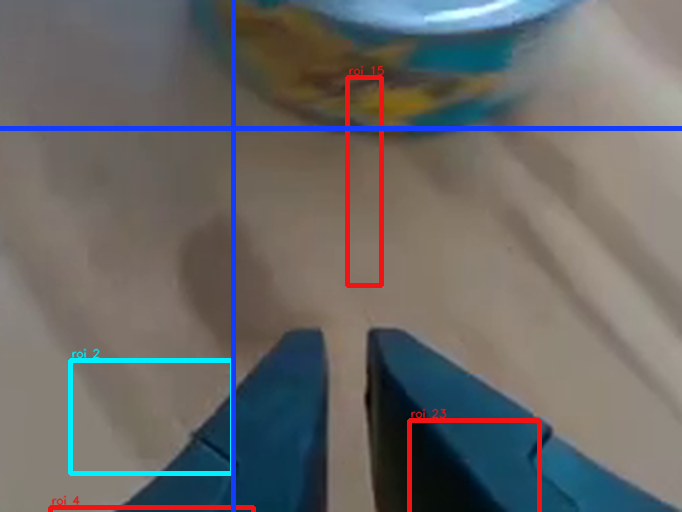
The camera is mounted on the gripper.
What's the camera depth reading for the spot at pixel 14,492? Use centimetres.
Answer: ~13.6 centimetres
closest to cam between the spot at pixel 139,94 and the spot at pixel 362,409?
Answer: The spot at pixel 362,409
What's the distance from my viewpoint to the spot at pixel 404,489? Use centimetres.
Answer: ~8.7 centimetres
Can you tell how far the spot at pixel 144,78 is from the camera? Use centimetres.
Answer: ~17.6 centimetres
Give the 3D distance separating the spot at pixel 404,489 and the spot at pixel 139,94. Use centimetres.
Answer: ~11.4 centimetres
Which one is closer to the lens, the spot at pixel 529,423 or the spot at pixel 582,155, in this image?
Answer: The spot at pixel 529,423
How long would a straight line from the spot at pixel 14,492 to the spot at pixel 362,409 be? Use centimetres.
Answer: ~5.9 centimetres
